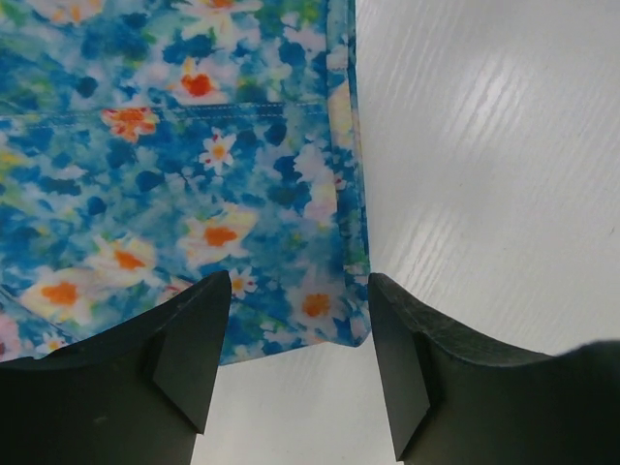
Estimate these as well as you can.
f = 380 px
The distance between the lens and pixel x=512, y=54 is 173 mm.
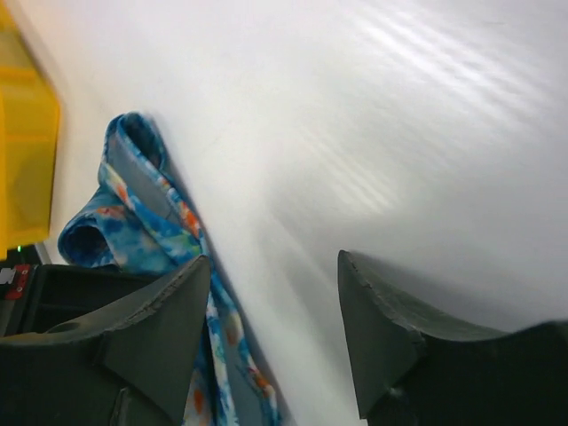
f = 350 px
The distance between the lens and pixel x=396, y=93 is 126 mm.
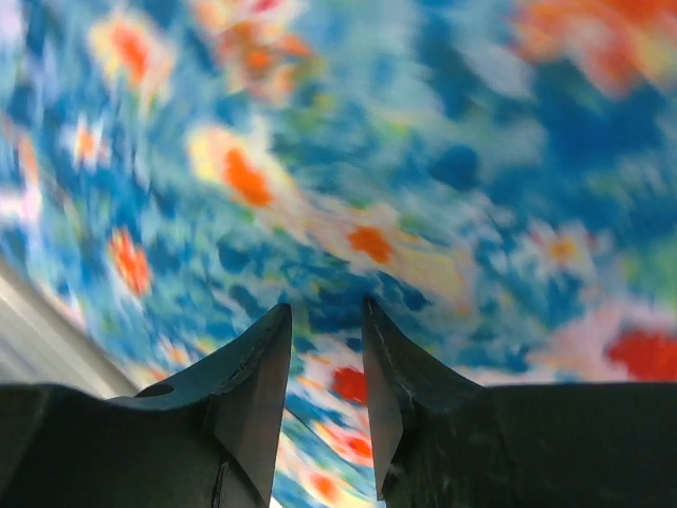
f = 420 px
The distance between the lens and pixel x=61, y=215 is 176 mm.
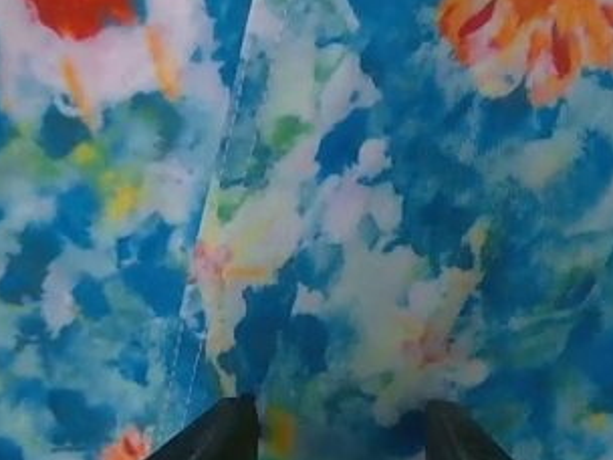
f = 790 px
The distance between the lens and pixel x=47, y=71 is 144 mm.
